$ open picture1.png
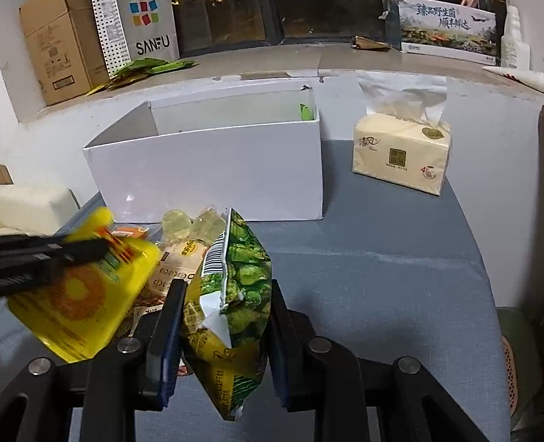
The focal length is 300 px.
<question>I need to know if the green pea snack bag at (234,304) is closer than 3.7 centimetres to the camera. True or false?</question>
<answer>False</answer>
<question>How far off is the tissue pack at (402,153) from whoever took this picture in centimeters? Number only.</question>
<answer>35.1</answer>
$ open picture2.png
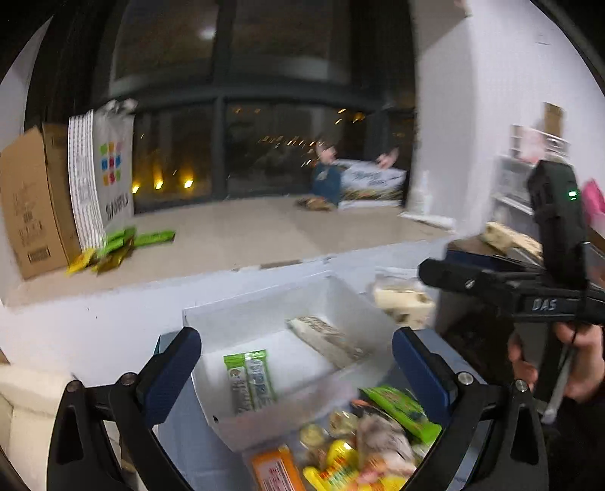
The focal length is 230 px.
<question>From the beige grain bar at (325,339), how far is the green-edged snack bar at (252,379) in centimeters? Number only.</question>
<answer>14.3</answer>
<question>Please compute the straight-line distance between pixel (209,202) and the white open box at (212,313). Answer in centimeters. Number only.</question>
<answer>60.7</answer>
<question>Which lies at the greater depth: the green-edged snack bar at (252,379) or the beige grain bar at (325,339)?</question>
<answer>beige grain bar</answer>
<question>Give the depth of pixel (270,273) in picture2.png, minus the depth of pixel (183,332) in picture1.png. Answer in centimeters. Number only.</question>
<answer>36.7</answer>
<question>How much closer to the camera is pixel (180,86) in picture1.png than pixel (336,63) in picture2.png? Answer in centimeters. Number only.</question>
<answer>23.6</answer>
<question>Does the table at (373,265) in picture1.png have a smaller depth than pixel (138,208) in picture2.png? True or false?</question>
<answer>True</answer>
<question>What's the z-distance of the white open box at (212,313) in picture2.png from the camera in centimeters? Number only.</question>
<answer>35.9</answer>
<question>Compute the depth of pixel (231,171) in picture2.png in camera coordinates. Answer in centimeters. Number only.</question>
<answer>84.3</answer>
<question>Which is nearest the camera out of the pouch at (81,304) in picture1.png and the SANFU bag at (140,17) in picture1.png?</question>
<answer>pouch</answer>
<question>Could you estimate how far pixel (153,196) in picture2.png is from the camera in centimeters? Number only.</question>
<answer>76.8</answer>
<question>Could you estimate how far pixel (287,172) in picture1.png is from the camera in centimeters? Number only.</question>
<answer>30.6</answer>
